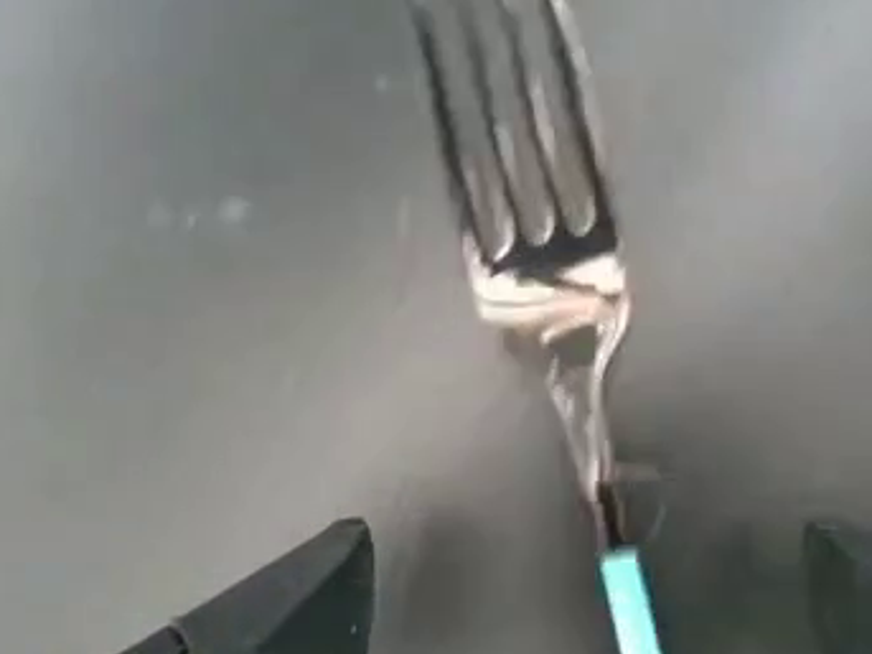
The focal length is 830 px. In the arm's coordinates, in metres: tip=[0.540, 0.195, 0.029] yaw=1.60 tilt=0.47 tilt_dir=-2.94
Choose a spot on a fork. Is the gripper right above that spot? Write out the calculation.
Fork: at (575, 410)
Going straight down, the gripper lands at: (596, 559)
Offset right in the image ≈ -0.002 m
Offset up in the image ≈ 0.020 m
Image right, in the arm's axes = (cos(yaw), sin(yaw)) = (cos(1.60), sin(1.60)) = (-0.029, 1.000)
Image up, in the arm's axes = (-sin(yaw), cos(yaw)) = (-1.000, -0.029)
Move = offset right × image right + offset up × image up = -0.002 × (-0.029, 1.000) + 0.020 × (-1.000, -0.029) = (-0.020, -0.003) m
Target = tip + move = (0.540, 0.195) + (-0.020, -0.003) = (0.520, 0.192) m
Length of the move = √((-0.020)² + (-0.003)²) = 0.02022 m
Lined up (within 0.02 m)? 0.02022 ≥ 0.02, so no
